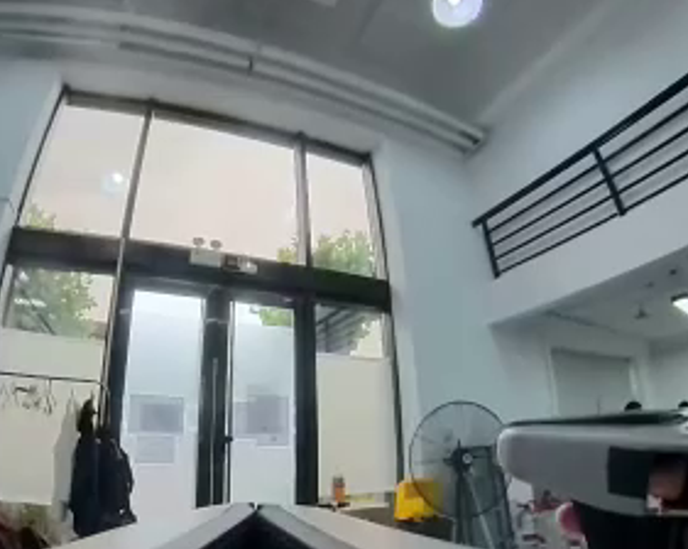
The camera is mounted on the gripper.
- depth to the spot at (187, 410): 2.54 m.
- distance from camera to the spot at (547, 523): 2.79 m.
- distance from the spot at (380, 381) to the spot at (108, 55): 4.30 m.
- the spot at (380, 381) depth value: 3.60 m.
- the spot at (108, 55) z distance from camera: 3.04 m.
